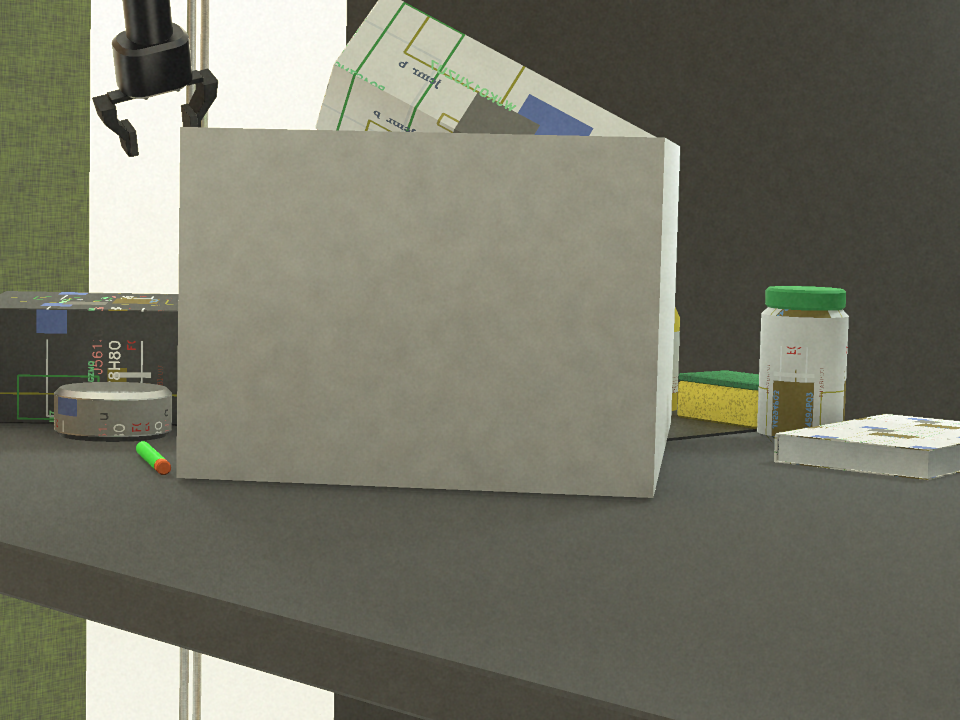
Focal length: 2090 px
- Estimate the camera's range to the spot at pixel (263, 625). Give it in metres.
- Close to 0.94 m.
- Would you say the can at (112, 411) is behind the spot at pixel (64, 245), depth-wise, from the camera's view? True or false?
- False.
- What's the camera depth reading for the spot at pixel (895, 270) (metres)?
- Somewhere near 1.98 m.
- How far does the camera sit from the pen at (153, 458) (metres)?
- 1.36 m from the camera.
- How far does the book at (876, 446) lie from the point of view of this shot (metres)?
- I'd say 1.42 m.
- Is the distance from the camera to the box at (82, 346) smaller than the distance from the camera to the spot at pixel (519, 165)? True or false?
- False.
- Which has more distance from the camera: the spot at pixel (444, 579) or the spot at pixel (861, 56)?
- Farther: the spot at pixel (861, 56)
